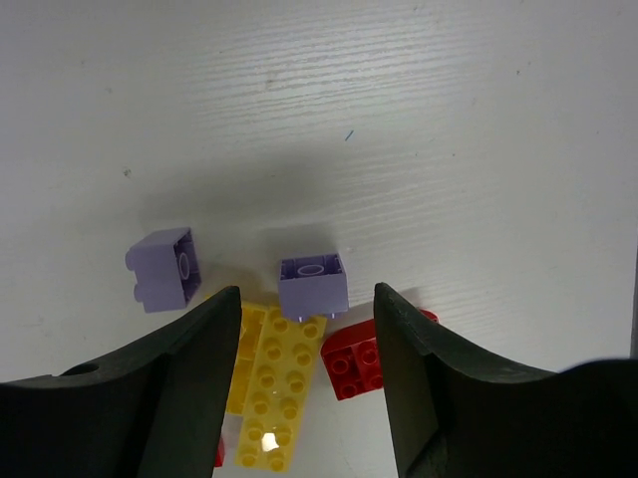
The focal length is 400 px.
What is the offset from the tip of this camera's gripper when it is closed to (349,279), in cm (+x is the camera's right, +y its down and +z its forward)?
(2.1, 0.1, 6.4)

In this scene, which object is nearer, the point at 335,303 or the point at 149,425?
the point at 149,425

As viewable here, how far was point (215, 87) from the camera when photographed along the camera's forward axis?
7.23 inches

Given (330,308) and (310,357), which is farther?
(310,357)

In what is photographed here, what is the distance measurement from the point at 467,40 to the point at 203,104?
128 mm

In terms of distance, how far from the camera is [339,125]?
19.2cm

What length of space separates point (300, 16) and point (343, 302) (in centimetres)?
13.2

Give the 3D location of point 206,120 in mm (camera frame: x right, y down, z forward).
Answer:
(-54, -58, 187)

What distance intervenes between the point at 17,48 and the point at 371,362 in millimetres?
225

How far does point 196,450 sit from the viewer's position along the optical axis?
0.312ft

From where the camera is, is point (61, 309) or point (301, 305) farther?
point (61, 309)

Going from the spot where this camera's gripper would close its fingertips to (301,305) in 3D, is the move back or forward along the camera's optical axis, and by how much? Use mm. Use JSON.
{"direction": "forward", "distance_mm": 33}

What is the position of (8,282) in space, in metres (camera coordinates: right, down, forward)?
(-0.162, 0.021, 0.202)

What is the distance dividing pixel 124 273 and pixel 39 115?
0.276 feet

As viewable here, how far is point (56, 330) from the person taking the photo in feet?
0.693

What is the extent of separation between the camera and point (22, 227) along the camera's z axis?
19.5 cm

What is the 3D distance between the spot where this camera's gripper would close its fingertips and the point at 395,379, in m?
0.053

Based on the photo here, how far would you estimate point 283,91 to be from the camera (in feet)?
0.610

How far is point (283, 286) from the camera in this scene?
7.10 inches

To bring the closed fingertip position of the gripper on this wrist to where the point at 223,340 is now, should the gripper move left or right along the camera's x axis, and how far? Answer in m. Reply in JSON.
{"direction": "left", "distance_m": 0.025}

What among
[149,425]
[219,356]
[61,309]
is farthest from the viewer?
[61,309]

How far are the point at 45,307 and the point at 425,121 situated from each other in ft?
0.721

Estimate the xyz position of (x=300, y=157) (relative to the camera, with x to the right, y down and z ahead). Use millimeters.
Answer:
(-10, -41, 195)

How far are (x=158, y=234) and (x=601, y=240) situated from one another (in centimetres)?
23.8

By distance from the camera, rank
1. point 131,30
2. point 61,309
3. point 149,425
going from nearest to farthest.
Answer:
point 149,425 < point 131,30 < point 61,309

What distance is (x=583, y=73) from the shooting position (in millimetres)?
192

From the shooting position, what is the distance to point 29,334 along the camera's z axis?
0.211 meters
